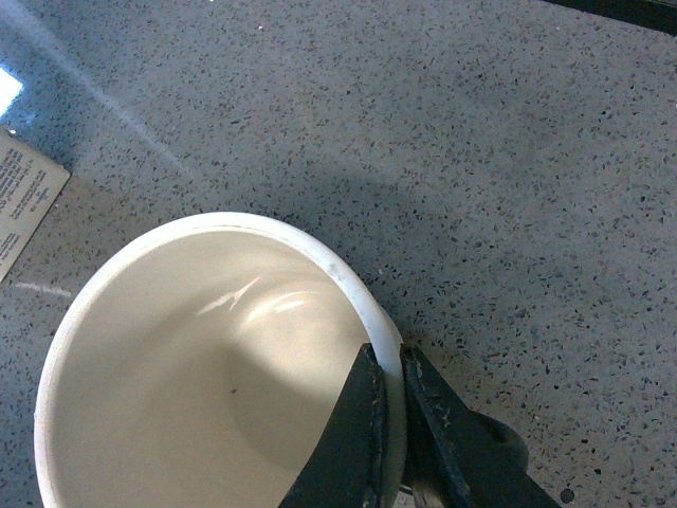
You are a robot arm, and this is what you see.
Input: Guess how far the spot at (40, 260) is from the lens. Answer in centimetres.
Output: Around 23 cm.
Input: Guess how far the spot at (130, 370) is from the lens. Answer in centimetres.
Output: Around 13 cm.
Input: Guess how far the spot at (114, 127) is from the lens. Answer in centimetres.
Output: Around 25 cm.
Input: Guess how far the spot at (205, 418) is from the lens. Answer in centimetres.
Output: Around 15 cm.
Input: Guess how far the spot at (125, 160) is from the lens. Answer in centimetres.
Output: Around 24 cm.
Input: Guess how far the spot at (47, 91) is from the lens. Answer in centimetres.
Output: Around 27 cm.
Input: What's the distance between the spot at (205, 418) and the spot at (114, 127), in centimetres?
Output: Around 19 cm.
